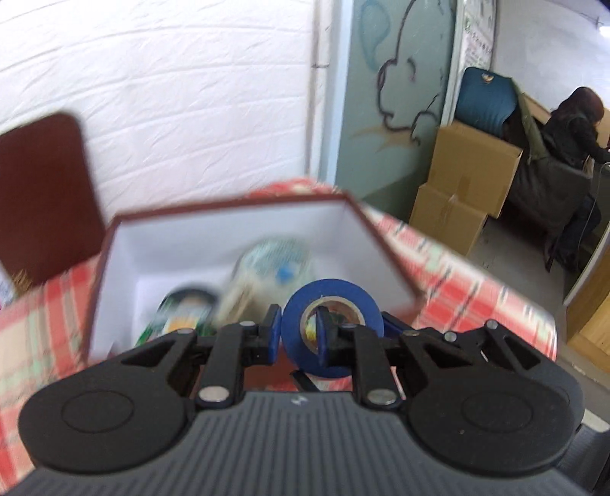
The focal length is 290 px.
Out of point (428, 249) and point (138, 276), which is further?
point (428, 249)

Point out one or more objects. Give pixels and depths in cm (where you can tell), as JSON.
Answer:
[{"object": "blue tape roll", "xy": [336, 305]}, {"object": "white tape roll", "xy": [275, 263]}, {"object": "brown box", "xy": [229, 206], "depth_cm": 30.6}, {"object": "red plaid tablecloth", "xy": [469, 290], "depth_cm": 34.6}]

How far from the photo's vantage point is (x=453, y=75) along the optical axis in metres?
1.00

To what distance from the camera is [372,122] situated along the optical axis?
76.3 cm

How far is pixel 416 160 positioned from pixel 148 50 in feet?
3.65

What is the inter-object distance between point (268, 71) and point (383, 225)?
1.184 feet

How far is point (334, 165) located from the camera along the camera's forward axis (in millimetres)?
699

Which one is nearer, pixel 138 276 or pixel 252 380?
pixel 252 380

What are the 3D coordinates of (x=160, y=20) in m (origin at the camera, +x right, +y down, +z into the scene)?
(-0.202, -0.334, 0.286)

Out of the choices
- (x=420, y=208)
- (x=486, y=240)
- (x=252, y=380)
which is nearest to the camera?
(x=252, y=380)

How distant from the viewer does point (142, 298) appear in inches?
12.10

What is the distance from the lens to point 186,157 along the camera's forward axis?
45.0 centimetres

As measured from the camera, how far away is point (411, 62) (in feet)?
2.48

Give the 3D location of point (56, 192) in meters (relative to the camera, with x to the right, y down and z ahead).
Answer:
(-0.333, -0.074, 0.286)

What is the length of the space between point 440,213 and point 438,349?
1147mm

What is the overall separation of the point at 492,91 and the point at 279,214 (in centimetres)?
129.6

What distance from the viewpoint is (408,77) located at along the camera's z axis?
78.8 cm

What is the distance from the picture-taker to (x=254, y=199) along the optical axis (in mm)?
313
